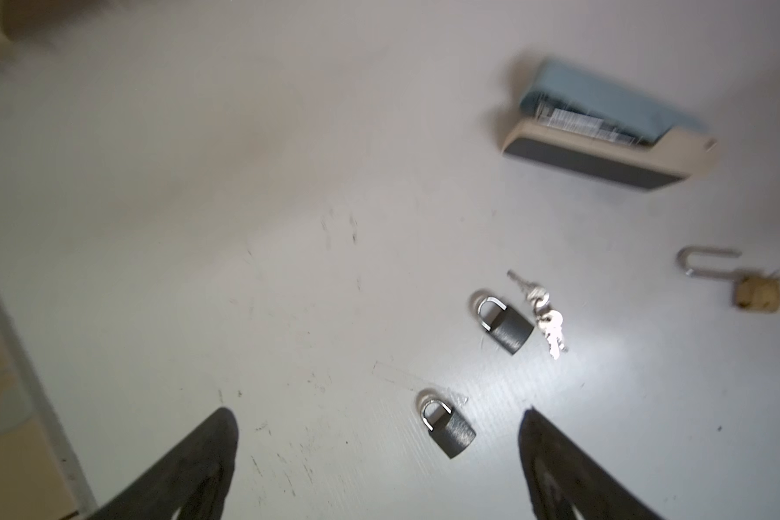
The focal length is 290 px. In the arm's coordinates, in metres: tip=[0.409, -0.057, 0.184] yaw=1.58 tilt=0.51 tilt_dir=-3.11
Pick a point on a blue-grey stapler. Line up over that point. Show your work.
Blue-grey stapler: pixel (593, 127)
Where the gripper would land: (377, 330)
Gap right in the image ≈ 0.170 m
Gap up in the image ≈ 0.155 m
Image right, in the arm's axes = (cos(yaw), sin(yaw)) = (cos(1.58), sin(1.58)) = (-0.009, 1.000)
Image up, in the arm's axes = (-sin(yaw), cos(yaw)) = (-1.000, -0.009)
Move = gap right × image right + gap up × image up = 0.170 × (-0.009, 1.000) + 0.155 × (-1.000, -0.009) = (-0.157, 0.169) m
Goal = tip + move = (0.409, -0.057) + (-0.157, 0.169) = (0.252, 0.112) m
Distance to move = √((-0.157)² + 0.169²) = 0.231 m
Lined up before the move (within 0.02 m)? 0.231 ≥ 0.02, so no
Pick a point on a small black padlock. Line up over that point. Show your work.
Small black padlock: pixel (453, 434)
Where the gripper would land: (377, 330)
Gap right in the image ≈ 0.067 m
Gap up in the image ≈ -0.085 m
Image right, in the arm's axes = (cos(yaw), sin(yaw)) = (cos(1.58), sin(1.58)) = (-0.009, 1.000)
Image up, in the arm's axes = (-sin(yaw), cos(yaw)) = (-1.000, -0.009)
Move = gap right × image right + gap up × image up = 0.067 × (-0.009, 1.000) + (-0.085) × (-1.000, -0.009) = (0.084, 0.068) m
Goal = tip + move = (0.409, -0.057) + (0.084, 0.068) = (0.493, 0.011) m
Distance to move = √(0.084² + 0.068²) = 0.108 m
Lined up before the move (within 0.02 m)? 0.108 ≥ 0.02, so no
